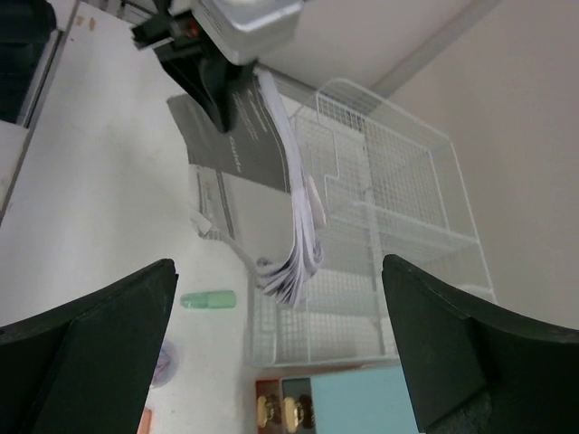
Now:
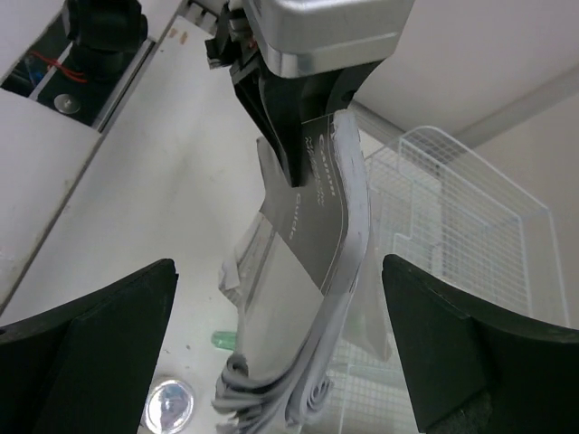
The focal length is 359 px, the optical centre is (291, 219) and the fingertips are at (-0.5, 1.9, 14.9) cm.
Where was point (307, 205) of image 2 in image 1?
[242, 143]
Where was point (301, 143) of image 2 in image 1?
[229, 99]
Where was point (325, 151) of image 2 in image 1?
[254, 101]
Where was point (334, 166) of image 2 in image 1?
[263, 110]
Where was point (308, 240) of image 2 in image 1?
[257, 166]
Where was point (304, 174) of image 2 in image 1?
[233, 121]
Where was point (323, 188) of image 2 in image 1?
[254, 127]
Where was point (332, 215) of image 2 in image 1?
[269, 143]
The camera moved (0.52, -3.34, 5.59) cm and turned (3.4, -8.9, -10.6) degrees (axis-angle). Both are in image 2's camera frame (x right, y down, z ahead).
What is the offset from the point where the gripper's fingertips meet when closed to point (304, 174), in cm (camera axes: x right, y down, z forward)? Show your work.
In image 1: (233, 121)
Lens distortion: small
Corrected for the turn = (233, 121) rotated by (-3.4, 8.9, 10.6) degrees = (306, 141)
Shift in y = 141 − 174 = -33 px
Pixels from centre = 141 − 219 = -78 px
Depth = (focal length × move down − pixels from centre × move ahead) ÷ shift = (359 × (-3.34) − (-78) × 5.59) ÷ (-33) = (-1199.06 − (-436.02)) ÷ (-33) = -763.04 ÷ (-33) = 23.1 cm
Right of the camera = (x − centre x) × depth ÷ focal length = (304 − 291) × 23.1 ÷ 359 = 0.8 cm
Down from the camera = (y − centre y) × depth ÷ focal length = (174 − 219) × 23.1 ÷ 359 = -2.9 cm
Offset = (right, down, depth) − fingertips = (0.8, -2.9, 23.1) − (-0.5, 1.9, 14.9) = (1.3, -4.8, 8.2) cm
Is that point where the fingertips would close? no
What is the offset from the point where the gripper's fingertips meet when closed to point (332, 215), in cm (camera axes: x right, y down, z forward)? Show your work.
In image 1: (269, 143)
Lens distortion: small
Corrected for the turn = (269, 143) rotated by (-3.4, 8.9, 10.6) degrees = (337, 167)
Shift in y = 167 − 215 = -48 px
Pixels from centre = 167 − 219 = -52 px
Depth = (focal length × move down − pixels from centre × move ahead) ÷ shift = (359 × (-3.34) − (-52) × 5.59) ÷ (-48) = (-1199.06 − (-290.68)) ÷ (-48) = -908.38 ÷ (-48) = 18.9 cm
Right of the camera = (x − centre x) × depth ÷ focal length = (332 − 291) × 18.9 ÷ 359 = 2.2 cm
Down from the camera = (y − centre y) × depth ÷ focal length = (215 − 219) × 18.9 ÷ 359 = -0.2 cm
Offset = (right, down, depth) − fingertips = (2.2, -0.2, 18.9) − (-0.5, 1.9, 14.9) = (2.7, -2.1, 4.0) cm
Is that point where the fingertips would close? no
